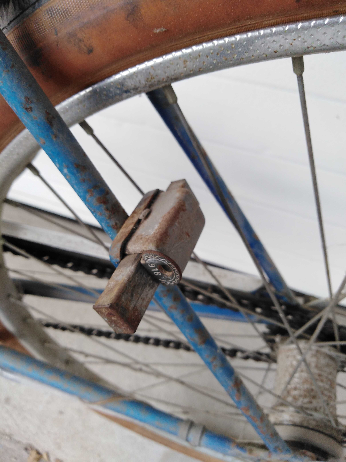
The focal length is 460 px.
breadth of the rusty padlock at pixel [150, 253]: 0.044 m.
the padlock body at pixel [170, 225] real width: 0.034 m.
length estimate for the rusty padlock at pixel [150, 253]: 0.096 m.
